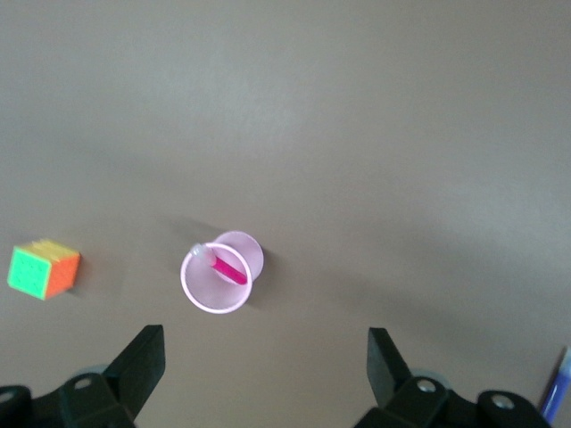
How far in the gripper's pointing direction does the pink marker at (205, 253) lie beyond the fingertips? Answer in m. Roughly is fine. 0.25 m.
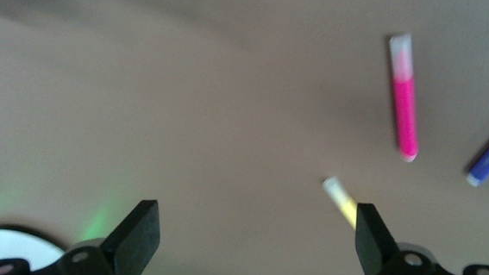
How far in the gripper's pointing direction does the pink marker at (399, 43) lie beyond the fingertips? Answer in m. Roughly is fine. 0.10 m.
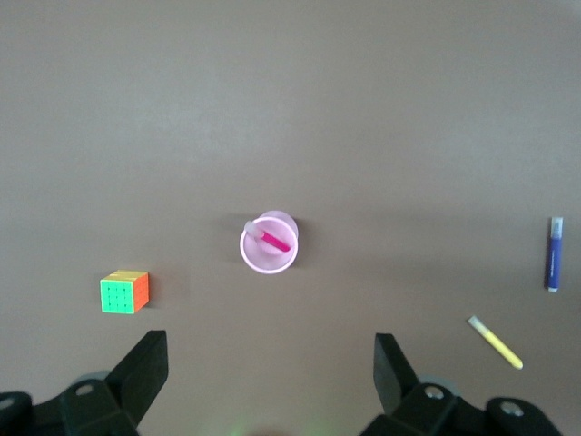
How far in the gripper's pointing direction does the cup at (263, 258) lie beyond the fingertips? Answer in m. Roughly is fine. 0.44 m.
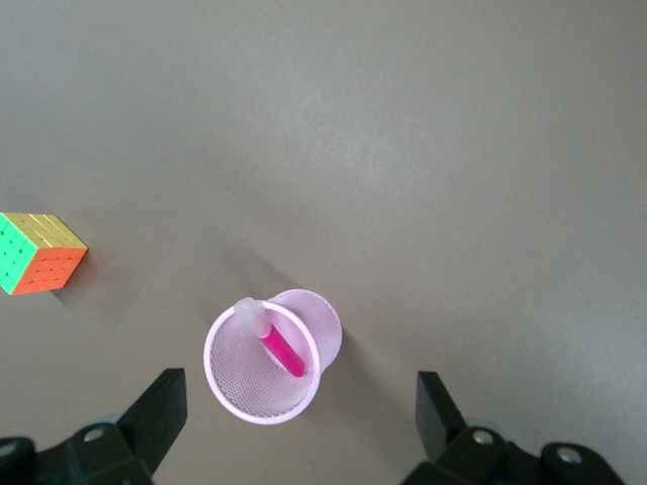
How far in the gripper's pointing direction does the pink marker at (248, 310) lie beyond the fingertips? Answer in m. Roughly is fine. 0.10 m.
